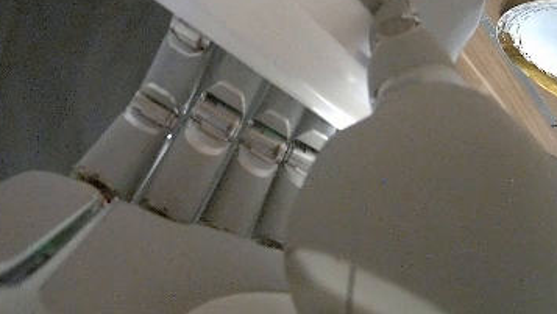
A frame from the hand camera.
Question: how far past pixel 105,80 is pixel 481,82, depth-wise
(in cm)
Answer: Roughly 15.6 centimetres.

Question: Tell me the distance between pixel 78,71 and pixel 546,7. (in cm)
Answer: Roughly 61.6 centimetres.

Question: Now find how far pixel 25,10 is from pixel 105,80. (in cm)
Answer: Roughly 13.8 centimetres.

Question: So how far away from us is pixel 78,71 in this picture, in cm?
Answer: Roughly 53.6 centimetres.

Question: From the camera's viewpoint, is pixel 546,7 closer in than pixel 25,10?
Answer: Yep.

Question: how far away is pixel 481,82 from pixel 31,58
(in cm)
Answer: Roughly 80.6 centimetres.

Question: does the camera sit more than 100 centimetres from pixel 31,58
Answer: Nope.

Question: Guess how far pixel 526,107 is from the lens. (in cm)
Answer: Roughly 68.7 centimetres.

